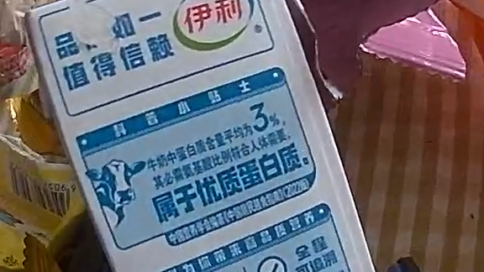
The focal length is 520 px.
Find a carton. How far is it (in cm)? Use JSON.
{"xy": [177, 86], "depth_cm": 9.3}
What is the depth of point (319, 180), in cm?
10.1
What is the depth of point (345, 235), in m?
0.103
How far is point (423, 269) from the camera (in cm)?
14.9
